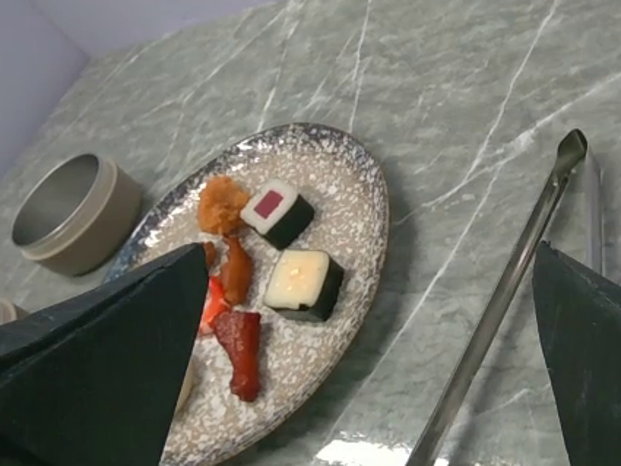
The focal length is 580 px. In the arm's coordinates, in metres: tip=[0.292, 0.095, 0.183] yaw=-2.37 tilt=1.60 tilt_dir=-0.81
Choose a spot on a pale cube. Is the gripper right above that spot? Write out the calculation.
Pale cube: pixel (303, 284)
Spot straight below the gripper: (554, 451)
Offset right in the image ≈ -0.129 m
Offset up in the image ≈ 0.107 m
Image right, in the arm's axes = (cos(yaw), sin(yaw)) = (cos(-2.37), sin(-2.37)) = (-0.717, -0.697)
Image up, in the arm's axes = (-sin(yaw), cos(yaw)) = (0.697, -0.717)
Move = offset right × image right + offset up × image up = -0.129 × (-0.717, -0.697) + 0.107 × (0.697, -0.717) = (0.167, 0.013) m
Goal = tip + move = (0.292, 0.095) + (0.167, 0.013) = (0.459, 0.108) m
Distance to move = √(0.167² + 0.013²) = 0.168 m
Lined up (within 0.02 m)? 0.168 ≥ 0.02, so no
